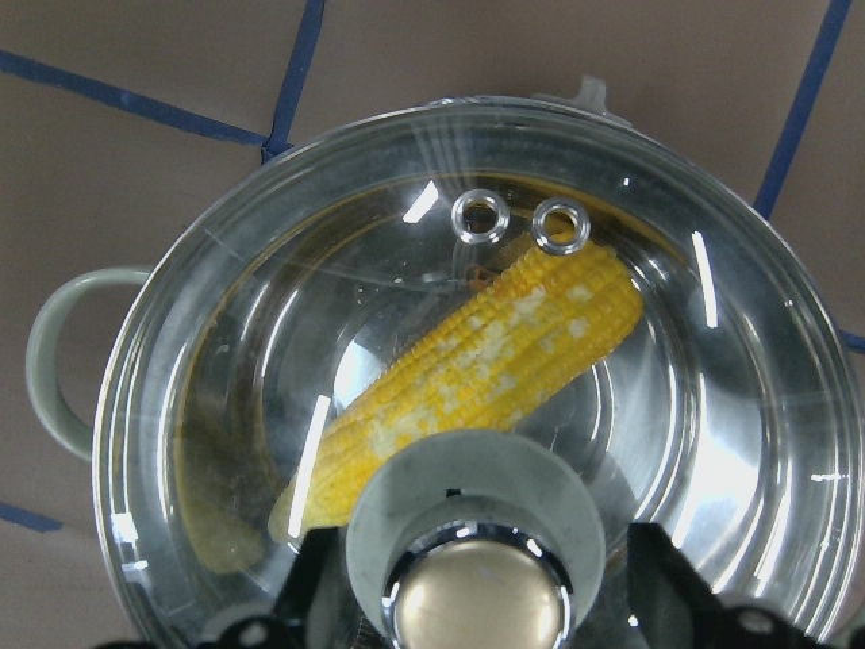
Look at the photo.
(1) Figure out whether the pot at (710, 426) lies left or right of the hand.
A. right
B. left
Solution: A.
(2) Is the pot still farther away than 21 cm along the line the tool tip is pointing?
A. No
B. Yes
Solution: A.
